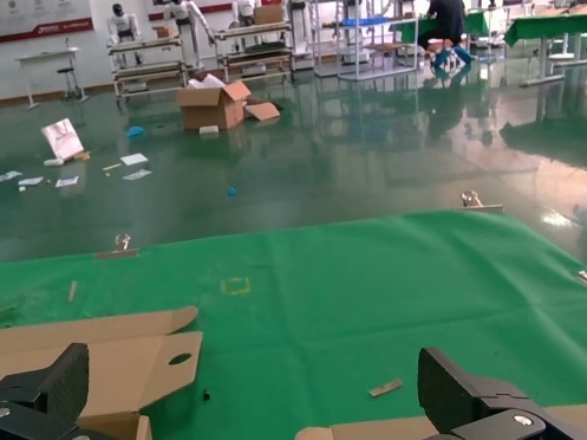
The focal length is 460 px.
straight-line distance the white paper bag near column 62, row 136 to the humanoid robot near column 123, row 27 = 3.387 m.
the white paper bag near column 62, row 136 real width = 0.241 m.
